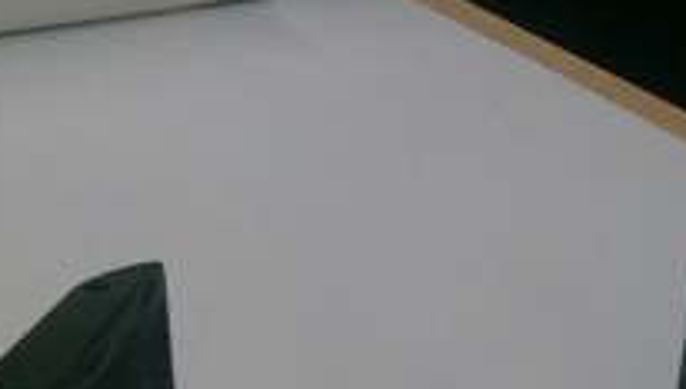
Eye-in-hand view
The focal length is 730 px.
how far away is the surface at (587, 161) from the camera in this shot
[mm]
361
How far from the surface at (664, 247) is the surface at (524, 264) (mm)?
75
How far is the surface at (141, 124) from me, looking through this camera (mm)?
307
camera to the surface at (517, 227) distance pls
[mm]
301
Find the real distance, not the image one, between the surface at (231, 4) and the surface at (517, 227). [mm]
223
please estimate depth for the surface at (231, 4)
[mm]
427
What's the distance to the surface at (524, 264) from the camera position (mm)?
280
